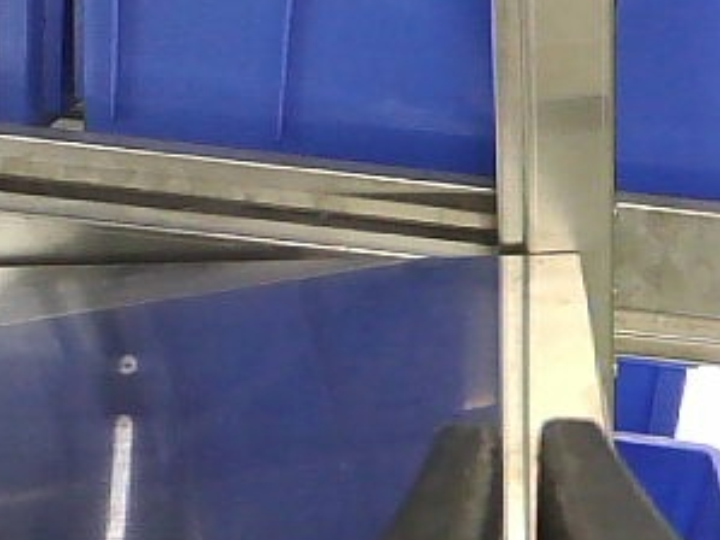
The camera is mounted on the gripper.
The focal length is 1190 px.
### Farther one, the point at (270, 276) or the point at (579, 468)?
The point at (270, 276).

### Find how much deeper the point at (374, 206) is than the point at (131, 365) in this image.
~0.145 m.

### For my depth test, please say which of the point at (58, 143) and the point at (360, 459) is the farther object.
The point at (58, 143).

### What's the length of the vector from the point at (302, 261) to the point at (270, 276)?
~0.027 m.

